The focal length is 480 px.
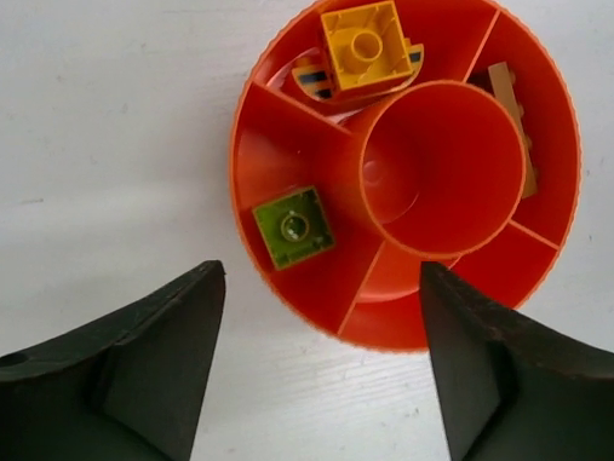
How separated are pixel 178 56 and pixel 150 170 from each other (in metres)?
0.063

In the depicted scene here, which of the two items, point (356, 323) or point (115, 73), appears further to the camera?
point (115, 73)

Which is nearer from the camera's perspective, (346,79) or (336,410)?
(346,79)

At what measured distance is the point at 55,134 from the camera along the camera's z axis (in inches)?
9.96

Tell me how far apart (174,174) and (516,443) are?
0.749 feet

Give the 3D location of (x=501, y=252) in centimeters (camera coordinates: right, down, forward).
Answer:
(9.2, 1.0, 21.8)

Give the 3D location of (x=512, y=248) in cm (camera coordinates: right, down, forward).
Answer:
(9.4, 0.8, 21.1)

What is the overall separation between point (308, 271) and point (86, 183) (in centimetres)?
13.1

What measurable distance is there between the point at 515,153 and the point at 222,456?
23.7 cm

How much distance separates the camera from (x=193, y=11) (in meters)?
0.256

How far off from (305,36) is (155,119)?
108mm

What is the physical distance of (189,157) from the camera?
0.264 metres

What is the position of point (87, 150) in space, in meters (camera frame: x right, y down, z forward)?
(-0.116, -0.042, 0.256)

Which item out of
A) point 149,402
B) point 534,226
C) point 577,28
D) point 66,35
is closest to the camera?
point 149,402

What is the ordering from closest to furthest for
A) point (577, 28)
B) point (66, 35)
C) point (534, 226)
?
point (534, 226) → point (66, 35) → point (577, 28)

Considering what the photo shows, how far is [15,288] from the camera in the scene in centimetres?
25.9

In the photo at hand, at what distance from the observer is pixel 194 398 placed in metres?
0.124

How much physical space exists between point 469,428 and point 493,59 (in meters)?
0.166

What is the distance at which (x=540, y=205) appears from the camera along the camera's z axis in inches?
8.25

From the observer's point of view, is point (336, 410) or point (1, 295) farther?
point (336, 410)

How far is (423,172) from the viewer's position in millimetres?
245

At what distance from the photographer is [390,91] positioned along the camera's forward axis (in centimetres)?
20.3

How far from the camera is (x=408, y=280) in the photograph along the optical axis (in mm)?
259
